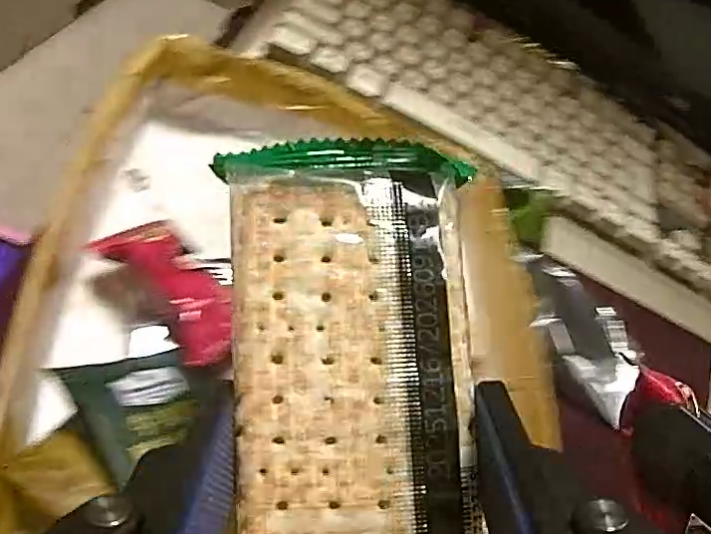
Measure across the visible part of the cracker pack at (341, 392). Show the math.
Physical size ≈ 4.2 cm
Endpoints: (233, 398), (458, 387)
Size in pixels = √((458 - 233)² + (398 - 387)²) = 225 px
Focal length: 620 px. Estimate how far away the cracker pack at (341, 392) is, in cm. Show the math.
Distance from the camera = focal length × physical size / size in pixels = 620 × 4.2 / 225 = 11.6 cm
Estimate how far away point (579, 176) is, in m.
0.370
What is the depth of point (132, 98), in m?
0.232
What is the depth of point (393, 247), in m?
0.123
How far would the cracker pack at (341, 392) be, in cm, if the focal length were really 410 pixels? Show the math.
Distance from the camera = focal length × physical size / size in pixels = 410 × 4.2 / 225 = 7.7 cm
